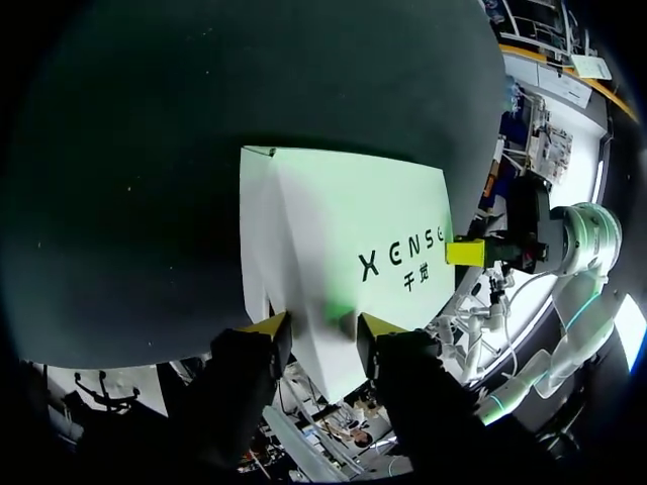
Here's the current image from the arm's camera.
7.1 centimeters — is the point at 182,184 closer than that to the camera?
no
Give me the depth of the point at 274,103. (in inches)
~4.5 inches
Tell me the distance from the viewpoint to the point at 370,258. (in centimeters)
~11.4 centimeters
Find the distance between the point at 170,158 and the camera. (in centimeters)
~9.3 centimeters
